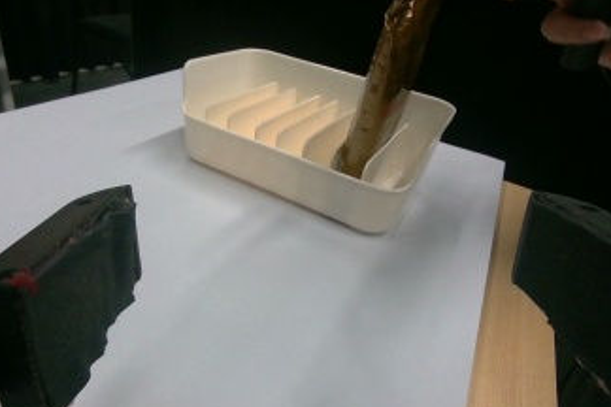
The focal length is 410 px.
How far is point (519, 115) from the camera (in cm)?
72.3
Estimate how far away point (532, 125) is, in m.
0.72
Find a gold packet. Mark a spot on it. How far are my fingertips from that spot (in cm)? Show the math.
Where the fingertips would meet: pixel (325, 215), depth ≈ 11.2 cm
Gold packet: pixel (412, 12), depth ≈ 27.4 cm
Ahead = object depth - fingertip depth = 27.4 - 11.2 = 16.2 cm
Right of the fingertips ≈ 7.4 cm
Down from the fingertips ≈ -12.8 cm
Distance = √(ahead² + right² + down²) = √(16.2² + 7.4² + (-12.8)²) = 21.9 cm
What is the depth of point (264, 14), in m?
1.12
